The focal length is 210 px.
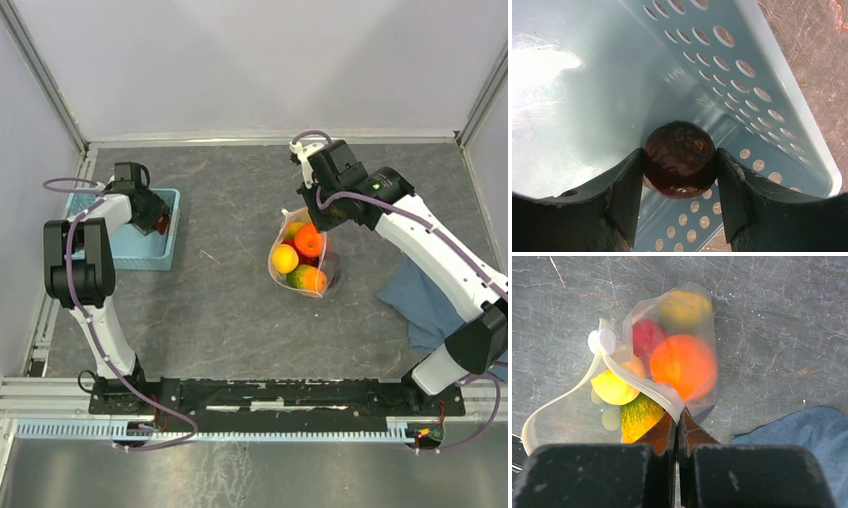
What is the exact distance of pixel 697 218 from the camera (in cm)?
15.9

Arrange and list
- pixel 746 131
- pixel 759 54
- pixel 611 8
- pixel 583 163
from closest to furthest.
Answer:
pixel 759 54, pixel 611 8, pixel 583 163, pixel 746 131

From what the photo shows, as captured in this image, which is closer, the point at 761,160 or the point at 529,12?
the point at 529,12

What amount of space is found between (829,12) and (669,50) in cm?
14.3

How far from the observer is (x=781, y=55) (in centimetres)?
6.2

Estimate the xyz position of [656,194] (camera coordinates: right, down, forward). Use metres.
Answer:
(-0.023, 0.058, 0.175)

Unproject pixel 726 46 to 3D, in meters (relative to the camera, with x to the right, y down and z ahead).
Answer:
(0.015, -0.028, 0.073)

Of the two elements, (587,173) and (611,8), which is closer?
(611,8)

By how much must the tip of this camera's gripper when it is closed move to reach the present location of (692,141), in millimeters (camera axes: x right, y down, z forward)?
(8, -9, -24)

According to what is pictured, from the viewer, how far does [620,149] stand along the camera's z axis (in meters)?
0.143

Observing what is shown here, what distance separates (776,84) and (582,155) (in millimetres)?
123

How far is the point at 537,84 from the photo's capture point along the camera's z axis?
0.355 ft

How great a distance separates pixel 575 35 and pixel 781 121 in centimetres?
11.2

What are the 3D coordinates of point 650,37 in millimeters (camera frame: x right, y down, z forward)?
(-19, -52, 120)

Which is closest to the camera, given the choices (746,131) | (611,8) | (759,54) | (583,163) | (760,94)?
(759,54)

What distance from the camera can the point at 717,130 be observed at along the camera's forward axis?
16.9 centimetres

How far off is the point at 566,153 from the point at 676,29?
10.1cm

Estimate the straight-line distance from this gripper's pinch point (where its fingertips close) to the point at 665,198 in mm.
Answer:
57

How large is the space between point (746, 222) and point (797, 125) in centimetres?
4.4

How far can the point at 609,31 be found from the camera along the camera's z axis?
11.1 cm

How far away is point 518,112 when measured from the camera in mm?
110

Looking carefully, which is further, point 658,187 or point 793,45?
point 793,45

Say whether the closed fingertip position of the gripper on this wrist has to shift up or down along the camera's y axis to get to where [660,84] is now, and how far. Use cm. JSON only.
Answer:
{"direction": "up", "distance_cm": 4.6}

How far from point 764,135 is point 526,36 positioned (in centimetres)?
14.4

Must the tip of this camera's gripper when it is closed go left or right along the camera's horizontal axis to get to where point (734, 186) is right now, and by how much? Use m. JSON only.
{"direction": "right", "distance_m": 0.025}

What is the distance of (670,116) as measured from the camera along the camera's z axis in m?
0.147

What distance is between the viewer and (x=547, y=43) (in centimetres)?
10.3
